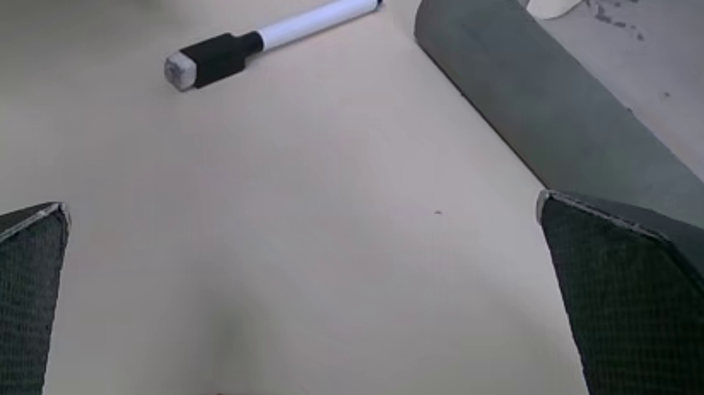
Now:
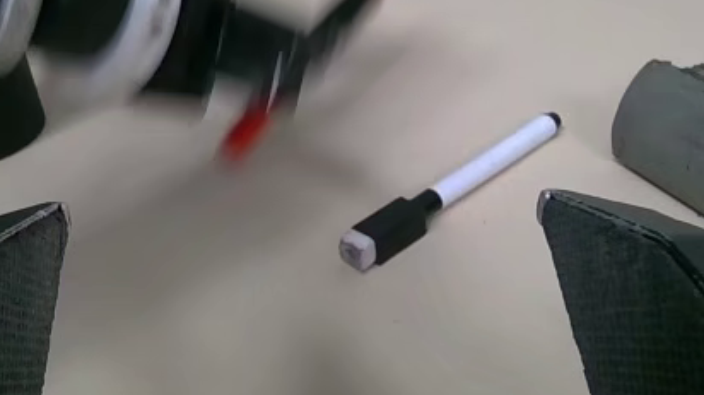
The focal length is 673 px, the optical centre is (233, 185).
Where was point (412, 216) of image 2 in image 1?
[234, 51]
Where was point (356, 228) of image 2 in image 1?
[182, 51]
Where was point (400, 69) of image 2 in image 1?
out of view
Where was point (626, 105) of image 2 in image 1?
out of view
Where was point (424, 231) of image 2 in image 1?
[242, 67]
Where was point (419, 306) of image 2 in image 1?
[223, 126]
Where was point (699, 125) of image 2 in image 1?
[482, 21]
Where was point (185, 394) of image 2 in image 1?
[2, 165]
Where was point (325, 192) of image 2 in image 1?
[164, 18]
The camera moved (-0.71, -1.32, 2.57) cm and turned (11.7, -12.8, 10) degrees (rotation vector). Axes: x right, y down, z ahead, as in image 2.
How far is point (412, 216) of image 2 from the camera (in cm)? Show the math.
Match in image 1: (234, 51)
Lens distortion: small
Corrected for the turn = (234, 51) rotated by (-11.7, 12.8, -10) degrees = (374, 177)
Disparity in y = 177 - 216 = -39 px
Pixels from centre = 177 - 185 = -8 px
Depth = (focal length * move down - pixels from centre * move ahead) / disparity = (673 * (-1.32) - (-8) * 2.57) / (-39) = (-888.36 - (-20.56)) / (-39) = -867.8 / (-39) = 22.3 cm
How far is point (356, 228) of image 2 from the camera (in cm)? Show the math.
Match in image 1: (182, 51)
Lens distortion: small
Corrected for the turn = (182, 51) rotated by (-11.7, 12.8, -10) degrees = (322, 187)
Disparity in y = 187 - 228 = -41 px
Pixels from centre = 187 - 185 = 2 px
Depth = (focal length * move down - pixels from centre * move ahead) / disparity = (673 * (-1.32) - 2 * 2.57) / (-41) = (-888.36 - 5.14) / (-41) = -893.5 / (-41) = 21.8 cm
